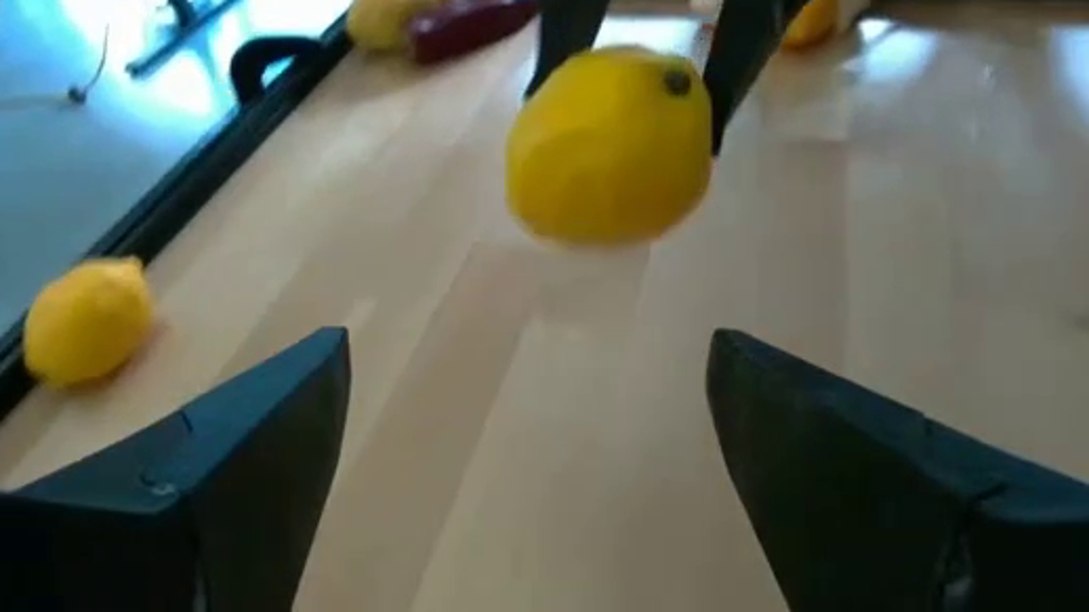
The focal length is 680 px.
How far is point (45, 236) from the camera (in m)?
1.914
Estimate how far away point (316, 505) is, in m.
0.091
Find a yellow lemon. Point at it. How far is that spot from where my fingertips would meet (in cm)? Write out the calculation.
Where the fingertips would meet: at (535, 359), depth ≈ 11.0 cm
Yellow lemon: at (608, 160), depth ≈ 14.7 cm
Forward = object depth - fingertip depth = 14.7 - 11.0 = 3.7 cm
Right of the fingertips ≈ 1.9 cm
Down from the fingertips ≈ -3.6 cm
Distance = √(forward² + right² + down²) = √(3.7² + 1.9² + (-3.6)²) = 5.5 cm
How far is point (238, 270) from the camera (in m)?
0.398
